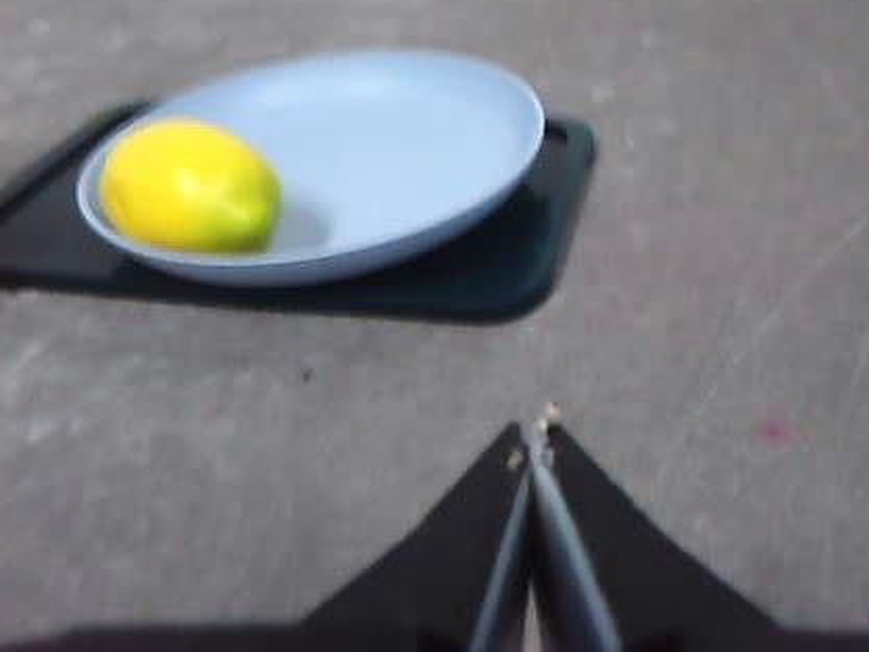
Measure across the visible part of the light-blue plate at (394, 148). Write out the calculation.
Real size ≈ 18.8 cm
Edge pixels: (84, 215), (542, 124)
Size in the image = √((542 − 84)² + (215 − 124)²) = 467 px
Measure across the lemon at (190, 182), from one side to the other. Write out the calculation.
Real size ≈ 5.2 cm
Edge pixels: (179, 249), (201, 122)
Size in the image = √((201 − 179)² + (249 − 122)²) = 129 px
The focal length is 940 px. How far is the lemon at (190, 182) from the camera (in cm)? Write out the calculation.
Depth = focal length × real size ÷ size in the image = 940 × 5.2 ÷ 129 = 37.9 cm
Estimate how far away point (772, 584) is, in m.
0.251
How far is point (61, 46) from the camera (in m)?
0.619
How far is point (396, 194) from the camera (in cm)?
41.5
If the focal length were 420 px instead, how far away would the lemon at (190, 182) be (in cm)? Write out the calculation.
Depth = focal length × real size ÷ size in the image = 420 × 5.2 ÷ 129 = 16.9 cm
